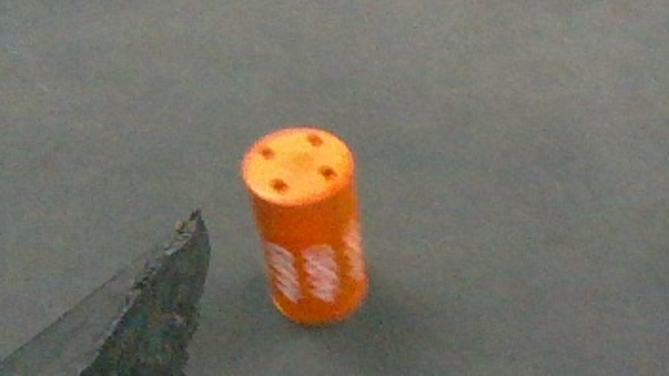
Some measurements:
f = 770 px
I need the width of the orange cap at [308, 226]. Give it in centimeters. About 4.2cm
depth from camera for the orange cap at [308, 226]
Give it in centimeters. About 31.0cm
